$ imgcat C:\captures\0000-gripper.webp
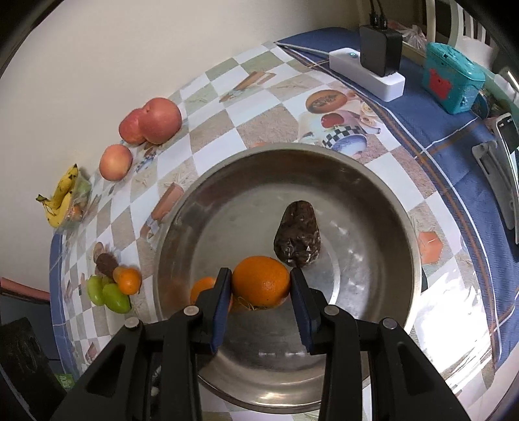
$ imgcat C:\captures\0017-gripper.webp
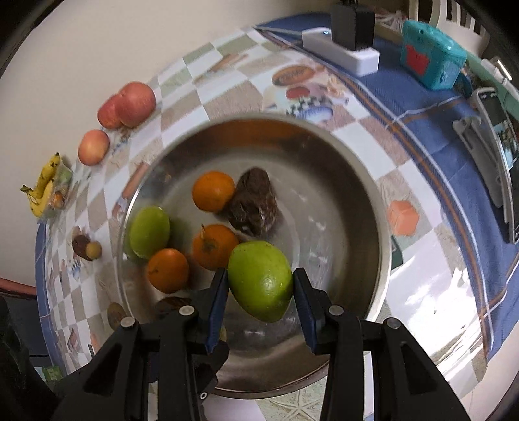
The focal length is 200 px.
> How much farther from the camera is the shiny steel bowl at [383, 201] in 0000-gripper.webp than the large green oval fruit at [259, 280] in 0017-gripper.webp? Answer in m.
0.026 m
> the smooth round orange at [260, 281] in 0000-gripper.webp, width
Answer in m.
0.033 m
